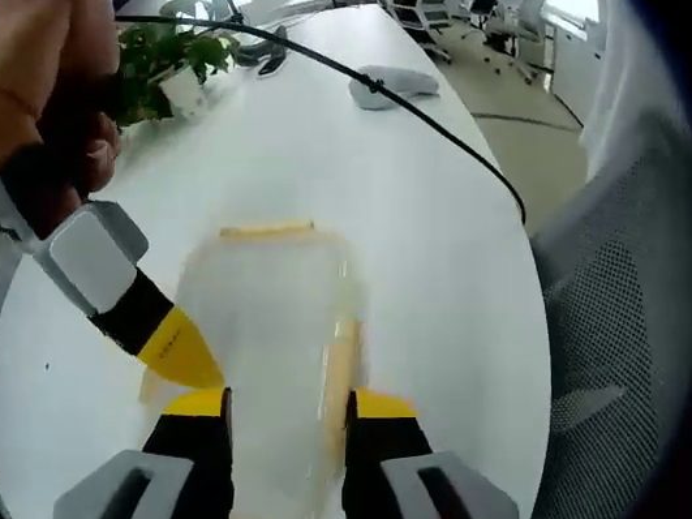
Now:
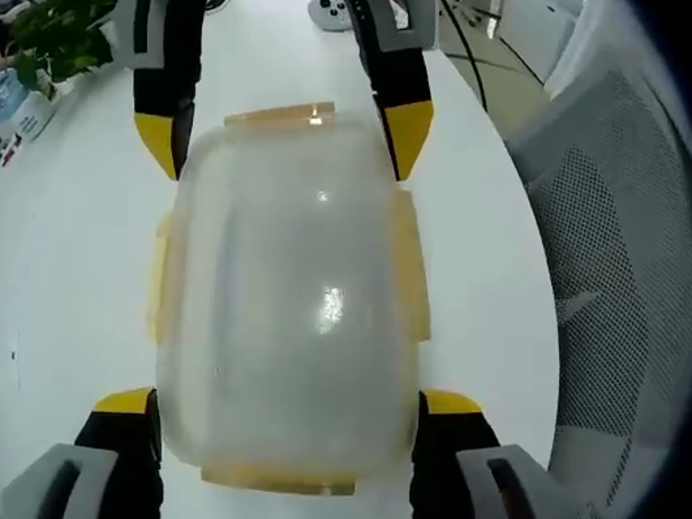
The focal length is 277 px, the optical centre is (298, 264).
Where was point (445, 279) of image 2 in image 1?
[424, 394]
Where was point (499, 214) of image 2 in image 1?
[504, 326]
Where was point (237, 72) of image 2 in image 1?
[276, 151]
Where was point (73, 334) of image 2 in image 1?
[101, 366]
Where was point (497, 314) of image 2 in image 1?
[473, 433]
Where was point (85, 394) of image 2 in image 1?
[100, 415]
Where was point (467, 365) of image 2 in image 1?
hidden
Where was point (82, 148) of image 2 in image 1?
[135, 199]
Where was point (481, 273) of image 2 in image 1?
[466, 390]
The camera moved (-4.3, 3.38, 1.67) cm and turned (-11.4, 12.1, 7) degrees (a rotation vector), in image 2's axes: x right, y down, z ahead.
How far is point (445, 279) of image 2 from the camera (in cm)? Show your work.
Same point in image 1: (424, 394)
Lens distortion: too large to triangulate
Depth ≈ 16.8 cm
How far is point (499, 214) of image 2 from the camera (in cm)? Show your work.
Same point in image 1: (504, 326)
Lens distortion: too large to triangulate
Depth ≈ 17.5 cm
